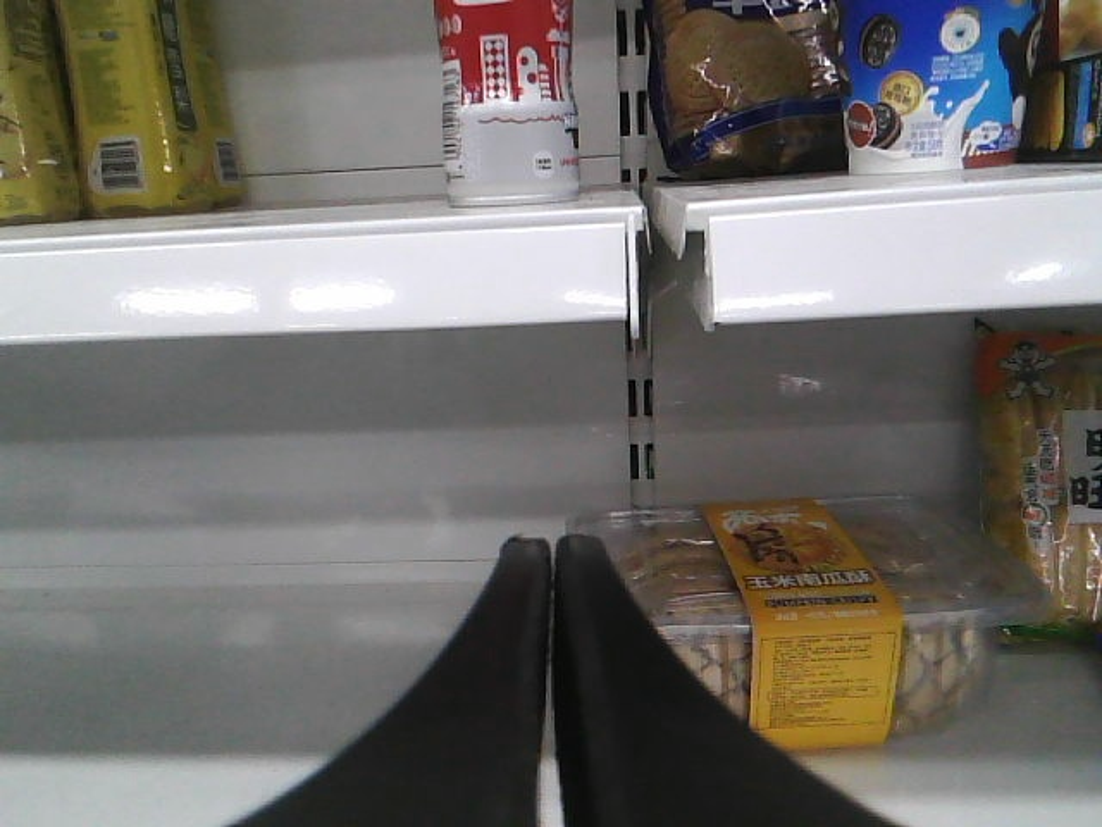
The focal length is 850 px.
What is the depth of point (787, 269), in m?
0.221
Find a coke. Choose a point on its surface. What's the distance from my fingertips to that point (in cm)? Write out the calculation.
Where the fingertips would meet: at (553, 598), depth ≈ 12.0 cm
Coke: at (507, 104), depth ≈ 31.1 cm
Ahead = object depth - fingertip depth = 31.1 - 12.0 = 19.1 cm
Right of the fingertips ≈ -1.7 cm
Down from the fingertips ≈ -13.3 cm
Distance = √(ahead² + right² + down²) = √(19.1² + (-1.7)² + (-13.3)²) = 23.3 cm
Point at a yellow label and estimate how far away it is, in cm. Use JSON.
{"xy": [810, 605], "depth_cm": 42.8}
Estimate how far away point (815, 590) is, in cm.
44.2
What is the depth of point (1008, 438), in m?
0.547
